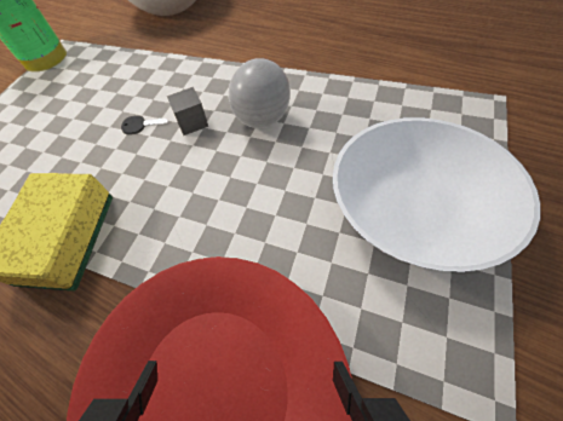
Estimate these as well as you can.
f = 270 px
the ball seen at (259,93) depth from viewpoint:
23.1 cm
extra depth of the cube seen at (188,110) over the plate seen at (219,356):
9.1 cm
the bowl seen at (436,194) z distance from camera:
23.0 cm
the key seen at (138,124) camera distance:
27.8 cm
